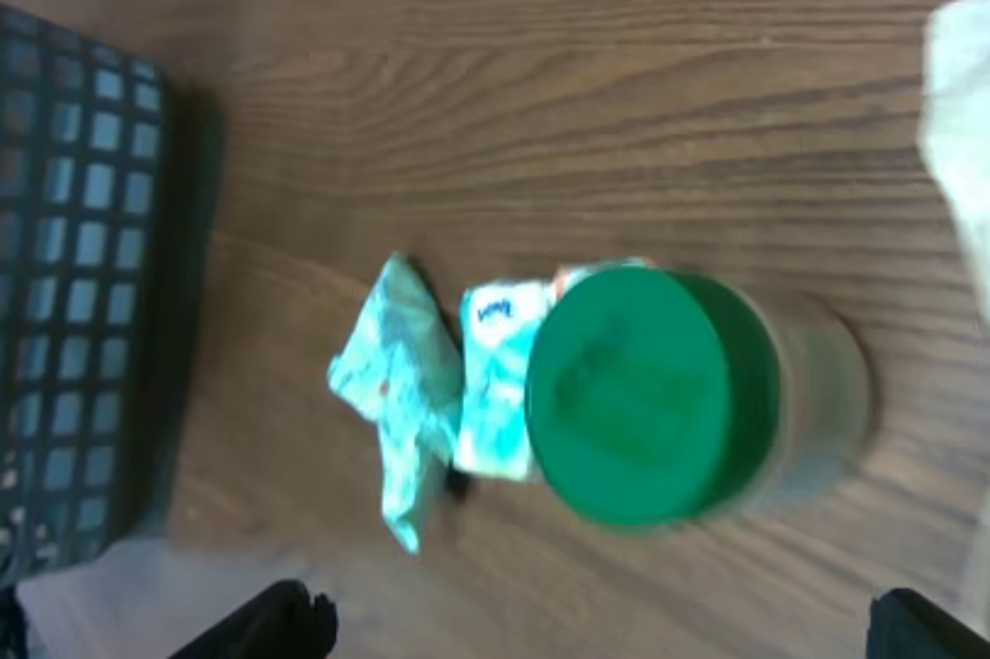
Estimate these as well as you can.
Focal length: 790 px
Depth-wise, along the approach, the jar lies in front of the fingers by 8.9 cm.
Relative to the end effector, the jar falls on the right.
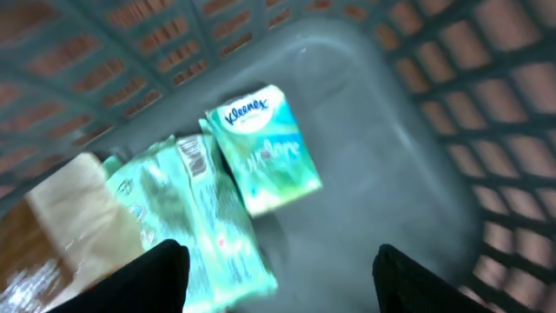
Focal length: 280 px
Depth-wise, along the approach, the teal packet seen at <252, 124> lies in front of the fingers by 9.7 cm.
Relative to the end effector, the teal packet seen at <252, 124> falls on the left.
